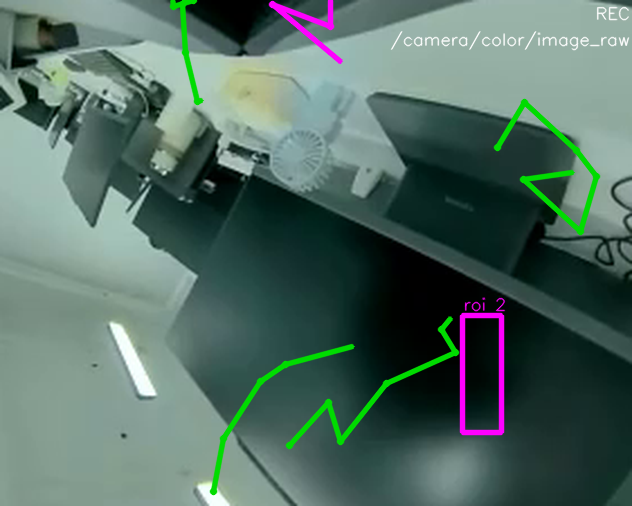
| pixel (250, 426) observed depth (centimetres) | 39 |
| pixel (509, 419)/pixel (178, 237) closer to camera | pixel (509, 419) |
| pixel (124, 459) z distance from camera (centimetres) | 255 |
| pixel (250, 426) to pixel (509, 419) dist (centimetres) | 28 |
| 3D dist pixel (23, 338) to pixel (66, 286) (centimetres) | 95 |
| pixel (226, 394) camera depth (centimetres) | 42 |
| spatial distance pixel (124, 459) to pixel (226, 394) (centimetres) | 317 |
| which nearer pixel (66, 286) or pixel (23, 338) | pixel (23, 338) |
